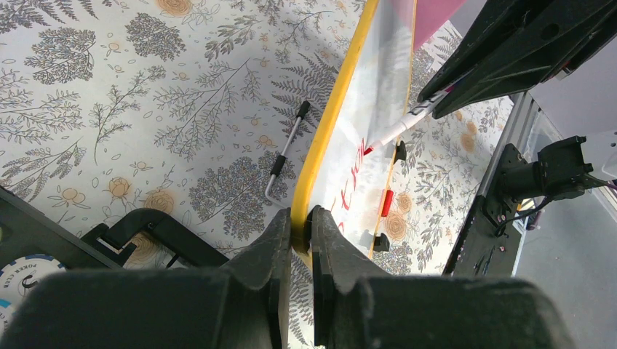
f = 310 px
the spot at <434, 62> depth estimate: 60.6 cm
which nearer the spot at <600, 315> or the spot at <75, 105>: the spot at <75, 105>
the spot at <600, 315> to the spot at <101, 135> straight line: 93.5 cm
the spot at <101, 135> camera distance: 30.4 cm
